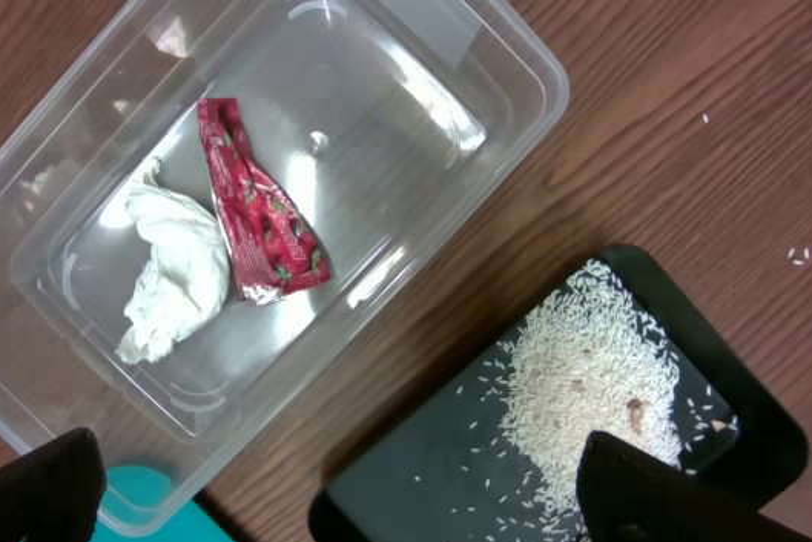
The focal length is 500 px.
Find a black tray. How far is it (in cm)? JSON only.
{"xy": [381, 508], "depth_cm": 35.4}
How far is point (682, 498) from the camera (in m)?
0.068
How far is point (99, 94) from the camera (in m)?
0.260
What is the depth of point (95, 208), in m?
0.341
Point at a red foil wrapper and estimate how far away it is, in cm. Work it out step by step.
Pixel: (275, 251)
Edge pixels: (224, 98), (289, 292)
Span in the image = sqrt((289 - 224)^2 + (292 - 98)^2) = 205 px
Actual span: about 12.9 cm
Distance from the camera = focal length * actual span / span in the image = 500 * 12.9 / 205 = 31.5 cm
